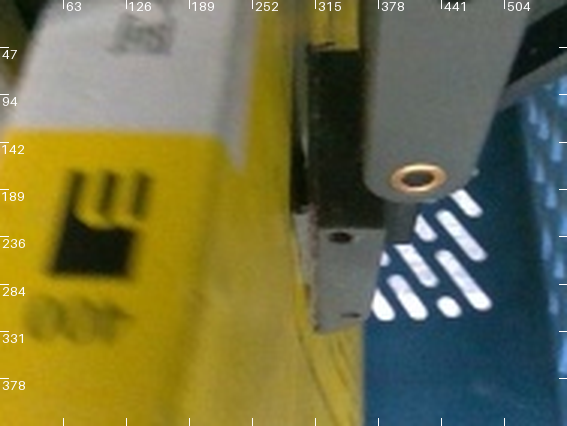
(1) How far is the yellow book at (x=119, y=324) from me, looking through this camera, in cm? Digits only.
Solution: 4.4
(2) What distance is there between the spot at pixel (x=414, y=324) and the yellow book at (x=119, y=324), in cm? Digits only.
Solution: 17.6
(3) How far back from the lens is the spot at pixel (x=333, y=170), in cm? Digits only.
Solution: 8.5
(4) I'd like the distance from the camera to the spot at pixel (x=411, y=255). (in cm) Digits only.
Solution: 22.7
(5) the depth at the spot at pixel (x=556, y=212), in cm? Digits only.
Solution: 16.0
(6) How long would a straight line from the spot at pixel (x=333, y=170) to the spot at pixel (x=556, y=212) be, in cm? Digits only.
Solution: 9.6
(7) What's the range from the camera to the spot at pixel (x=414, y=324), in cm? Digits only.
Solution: 21.0
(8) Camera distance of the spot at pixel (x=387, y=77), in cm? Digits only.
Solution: 6.2
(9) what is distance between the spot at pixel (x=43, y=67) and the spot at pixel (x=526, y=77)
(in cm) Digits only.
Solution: 5.1
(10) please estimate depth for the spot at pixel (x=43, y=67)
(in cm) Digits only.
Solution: 5.9
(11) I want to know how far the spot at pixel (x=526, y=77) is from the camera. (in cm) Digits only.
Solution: 7.5
